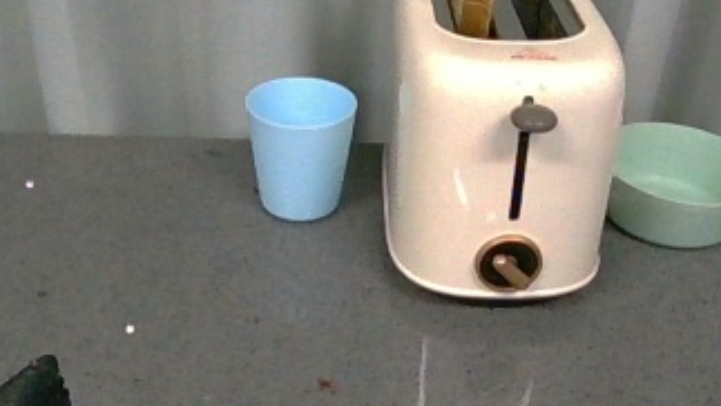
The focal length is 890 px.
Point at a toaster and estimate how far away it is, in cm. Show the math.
Position in the image: (498, 157)
Edges: (396, 120), (616, 137)
Span in pixels = √((616 − 396)² + (137 − 120)²) = 221 px
True span ≈ 12.5 cm
Depth = focal length × true span ÷ span in pixels = 890 × 12.5 ÷ 221 = 50.3 cm
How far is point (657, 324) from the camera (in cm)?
55.5
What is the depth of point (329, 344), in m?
0.53
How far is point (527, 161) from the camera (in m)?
0.49
